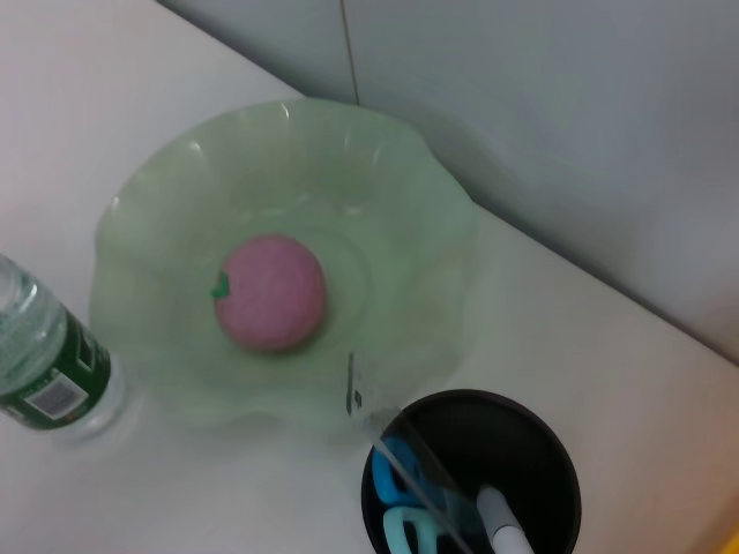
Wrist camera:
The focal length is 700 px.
Input: Next: the surface at (394, 275) or the surface at (75, 144), which is closer to the camera?
Output: The surface at (394, 275).
Input: How far is the surface at (386, 244) from me, looking through this camera?
Output: 0.437 meters.
Input: the surface at (710, 38) or the surface at (428, 200) nearer to camera
Output: The surface at (710, 38).
Input: Could you estimate how far the surface at (649, 251) is from the camera?
Output: 0.383 meters.
